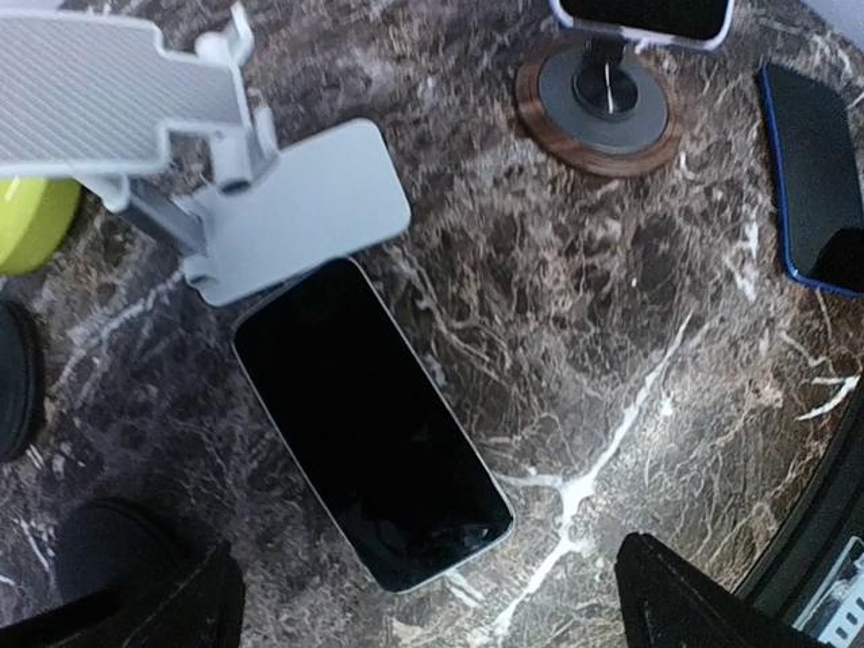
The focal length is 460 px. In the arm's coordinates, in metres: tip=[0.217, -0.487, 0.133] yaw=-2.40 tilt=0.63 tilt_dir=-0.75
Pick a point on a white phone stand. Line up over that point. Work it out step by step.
White phone stand: pixel (95, 97)
Spot straight below the gripper: (445, 500)
Offset right in the picture ≈ -0.086 m
Offset up in the picture ≈ 0.114 m
Picture right, in the arm's axes = (cos(yaw), sin(yaw)) = (cos(-2.40), sin(-2.40)) = (-0.737, -0.675)
Picture up, in the arm's axes = (-sin(yaw), cos(yaw)) = (0.675, -0.737)
Move = offset right × picture right + offset up × picture up = -0.086 × (-0.737, -0.675) + 0.114 × (0.675, -0.737) = (0.140, -0.026) m
New position = tip + move = (0.217, -0.487) + (0.140, -0.026) = (0.357, -0.513) m
Length of the move = √(0.140² + (-0.026)²) = 0.142 m
Lined up to begin with (within 0.02 m)? 0.142 ≥ 0.02, so no
